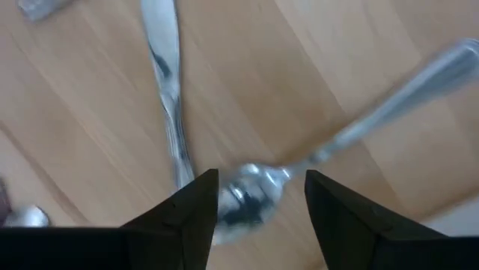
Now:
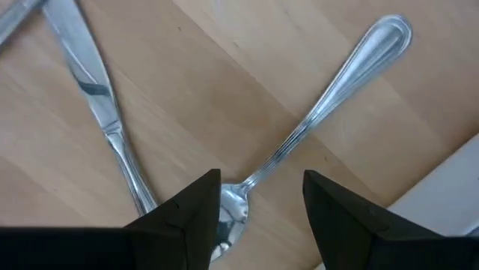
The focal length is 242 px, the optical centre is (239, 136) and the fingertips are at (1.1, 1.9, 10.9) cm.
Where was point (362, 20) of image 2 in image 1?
[439, 37]
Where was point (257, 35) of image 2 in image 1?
[334, 32]
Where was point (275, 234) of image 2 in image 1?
[298, 227]
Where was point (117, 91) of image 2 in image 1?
[183, 56]
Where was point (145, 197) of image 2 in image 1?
[184, 165]
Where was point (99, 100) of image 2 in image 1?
[163, 70]
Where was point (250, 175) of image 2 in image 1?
[289, 165]
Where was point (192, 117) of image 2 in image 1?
[247, 96]
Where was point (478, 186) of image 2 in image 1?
out of view
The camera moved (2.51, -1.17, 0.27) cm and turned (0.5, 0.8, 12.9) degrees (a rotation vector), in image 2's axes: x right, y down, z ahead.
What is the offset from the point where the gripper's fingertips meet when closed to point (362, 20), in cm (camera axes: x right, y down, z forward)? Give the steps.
In image 1: (439, 37)
Lens distortion: small
With the camera's turn undone = (439, 37) rotated by (-0.5, -0.8, -12.9) degrees = (406, -1)
Shift in x = 406 - 362 = 44 px
Pixels from centre = 406 - 239 = 167 px
Depth = (focal length * move right - pixels from centre * move ahead) / shift = (242 * 2.51 - 167 * 0.27) / 44 = (607.42 - 45.09) / 44 = 562.33 / 44 = 12.8 cm
Right of the camera = (x - centre x) * depth / focal length = (362 - 239) * 12.8 / 242 = 6.5 cm
Down from the camera = (y - centre y) * depth / focal length = (20 - 136) * 12.8 / 242 = -6.1 cm
From the fingertips = (right, down, depth) - fingertips = (6.5, -6.1, 12.8) - (1.1, 1.9, 10.9) = (5.4, -8.0, 1.9) cm
Would closing now pinch that exact spot? no
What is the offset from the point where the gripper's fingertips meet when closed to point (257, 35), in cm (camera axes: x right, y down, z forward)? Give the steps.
In image 1: (334, 32)
Lens distortion: small
With the camera's turn undone = (334, 32) rotated by (-0.5, -0.8, -12.9) degrees = (305, 17)
Shift in x = 305 - 257 = 48 px
Pixels from centre = 305 - 239 = 66 px
Depth = (focal length * move right - pixels from centre * move ahead) / shift = (242 * 2.51 - 66 * 0.27) / 48 = (607.42 - 17.82) / 48 = 589.6 / 48 = 12.3 cm
Right of the camera = (x - centre x) * depth / focal length = (257 - 239) * 12.3 / 242 = 0.9 cm
Down from the camera = (y - centre y) * depth / focal length = (35 - 136) * 12.3 / 242 = -5.1 cm
From the fingertips = (right, down, depth) - fingertips = (0.9, -5.1, 12.3) - (1.1, 1.9, 10.9) = (-0.2, -7.0, 1.4) cm
Would closing now pinch that exact spot? no
